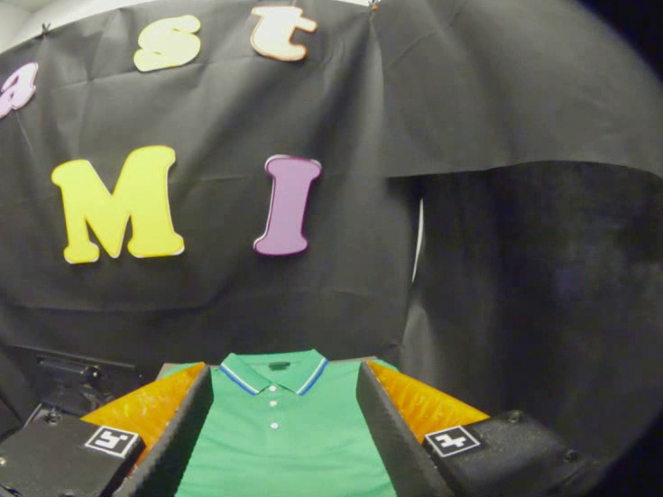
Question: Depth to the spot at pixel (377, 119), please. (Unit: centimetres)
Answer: Its depth is about 77.0 centimetres.

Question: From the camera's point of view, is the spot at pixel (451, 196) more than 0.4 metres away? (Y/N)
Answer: Y

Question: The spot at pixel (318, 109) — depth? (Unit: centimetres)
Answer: Looks like 74.4 centimetres.

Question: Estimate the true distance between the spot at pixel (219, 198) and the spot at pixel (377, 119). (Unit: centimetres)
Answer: It's about 50.8 centimetres.

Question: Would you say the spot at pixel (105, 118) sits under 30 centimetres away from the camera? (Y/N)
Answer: N

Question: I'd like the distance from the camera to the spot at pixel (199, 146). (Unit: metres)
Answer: About 0.645 metres.

